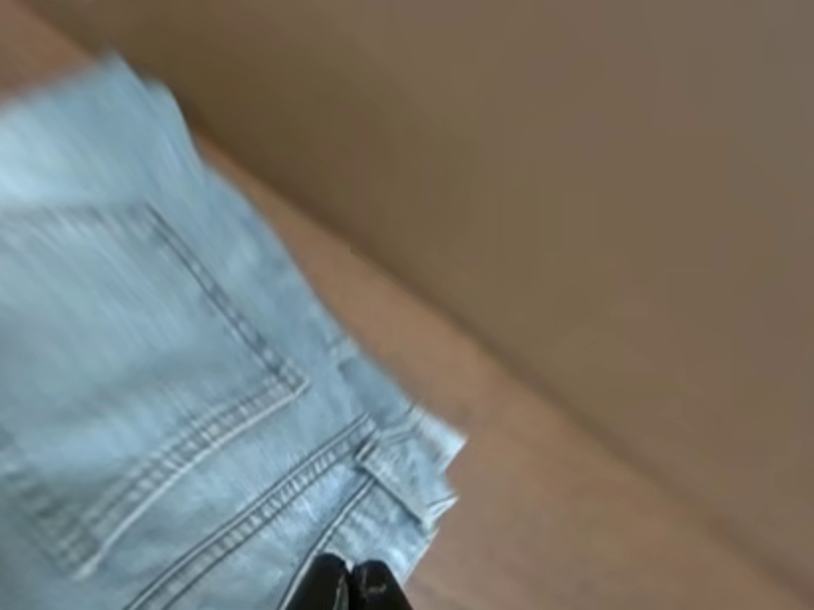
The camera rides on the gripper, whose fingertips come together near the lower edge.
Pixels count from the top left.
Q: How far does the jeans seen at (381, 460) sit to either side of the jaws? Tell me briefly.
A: Probably 0.5 in to the right.
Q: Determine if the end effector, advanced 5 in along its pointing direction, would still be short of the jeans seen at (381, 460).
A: Yes
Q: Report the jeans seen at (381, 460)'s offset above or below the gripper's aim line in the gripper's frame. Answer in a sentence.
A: The gripper should go 4.4 in down.
